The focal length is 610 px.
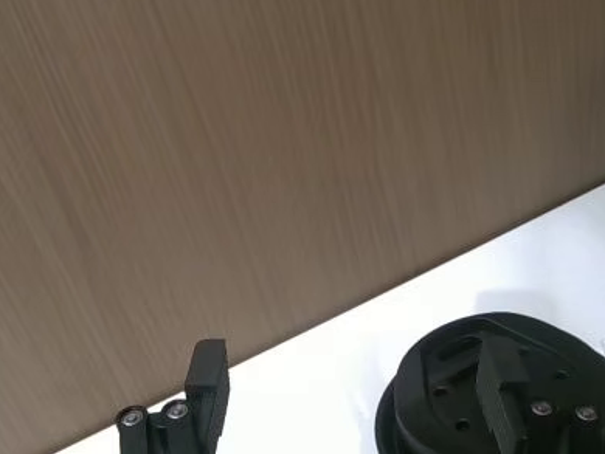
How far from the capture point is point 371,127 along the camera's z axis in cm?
41.9

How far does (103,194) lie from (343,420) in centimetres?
19.5

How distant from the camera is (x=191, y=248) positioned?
1.299 feet

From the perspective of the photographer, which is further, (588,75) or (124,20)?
(588,75)

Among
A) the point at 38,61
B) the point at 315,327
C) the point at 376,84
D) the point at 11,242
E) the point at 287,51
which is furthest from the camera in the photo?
the point at 315,327

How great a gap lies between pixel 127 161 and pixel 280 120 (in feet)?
0.318

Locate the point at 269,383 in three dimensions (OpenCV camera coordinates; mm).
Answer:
(-22, 106, 412)

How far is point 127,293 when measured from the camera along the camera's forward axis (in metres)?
0.389

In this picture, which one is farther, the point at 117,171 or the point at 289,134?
the point at 289,134

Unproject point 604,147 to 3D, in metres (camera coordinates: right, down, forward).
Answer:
(0.260, -0.068, 0.513)

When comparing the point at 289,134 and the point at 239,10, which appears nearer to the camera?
the point at 239,10

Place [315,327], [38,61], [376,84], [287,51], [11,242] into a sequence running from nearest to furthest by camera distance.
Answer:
[38,61] → [11,242] → [287,51] → [376,84] → [315,327]

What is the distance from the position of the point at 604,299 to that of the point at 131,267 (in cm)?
30.5

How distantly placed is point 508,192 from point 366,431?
0.787ft

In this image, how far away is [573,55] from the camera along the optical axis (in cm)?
46.3

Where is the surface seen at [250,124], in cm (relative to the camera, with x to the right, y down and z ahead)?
(-3.2, -6.4, 38.5)

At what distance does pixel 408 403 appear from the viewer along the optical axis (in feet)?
0.675

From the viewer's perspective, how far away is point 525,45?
1.455 feet

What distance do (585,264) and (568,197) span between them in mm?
106

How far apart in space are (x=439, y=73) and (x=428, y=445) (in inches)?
11.83

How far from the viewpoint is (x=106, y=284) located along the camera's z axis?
0.381 m

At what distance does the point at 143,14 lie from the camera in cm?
34.0

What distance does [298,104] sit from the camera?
1.288 feet
